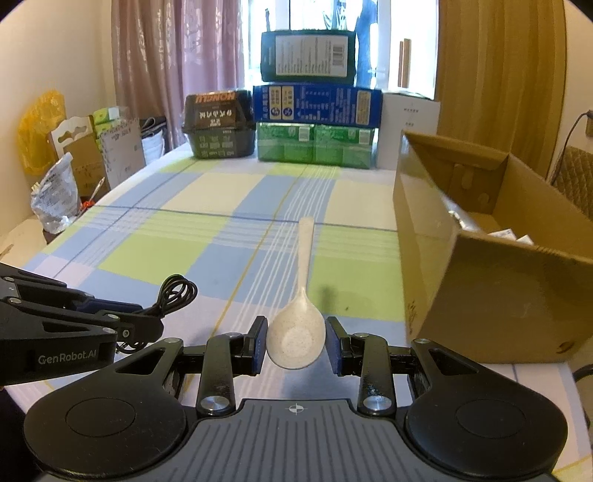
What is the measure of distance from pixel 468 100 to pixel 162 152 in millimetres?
1621

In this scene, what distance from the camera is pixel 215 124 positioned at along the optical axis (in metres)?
0.589

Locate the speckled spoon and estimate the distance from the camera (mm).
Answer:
[298, 326], 146 mm

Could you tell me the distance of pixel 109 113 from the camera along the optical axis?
110.0cm

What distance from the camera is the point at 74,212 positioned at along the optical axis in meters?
0.934

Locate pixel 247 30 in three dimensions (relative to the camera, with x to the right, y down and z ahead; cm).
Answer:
(-27.7, -131.5, 120.8)

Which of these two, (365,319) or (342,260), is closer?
(365,319)

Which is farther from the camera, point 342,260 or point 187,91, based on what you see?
point 187,91

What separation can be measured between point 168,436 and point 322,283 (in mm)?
267

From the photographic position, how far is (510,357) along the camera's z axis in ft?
0.624

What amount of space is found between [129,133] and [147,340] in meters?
1.427

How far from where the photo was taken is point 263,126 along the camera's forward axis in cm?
57.6

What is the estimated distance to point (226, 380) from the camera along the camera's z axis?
6.7cm

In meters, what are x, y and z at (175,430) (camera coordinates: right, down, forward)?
(-0.024, 0.035, 0.045)

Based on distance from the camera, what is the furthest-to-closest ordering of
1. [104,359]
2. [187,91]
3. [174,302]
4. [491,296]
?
[187,91]
[174,302]
[491,296]
[104,359]

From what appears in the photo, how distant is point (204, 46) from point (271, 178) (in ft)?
4.531

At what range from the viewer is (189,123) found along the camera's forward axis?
0.593 m

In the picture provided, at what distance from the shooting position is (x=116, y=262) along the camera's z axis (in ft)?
1.095
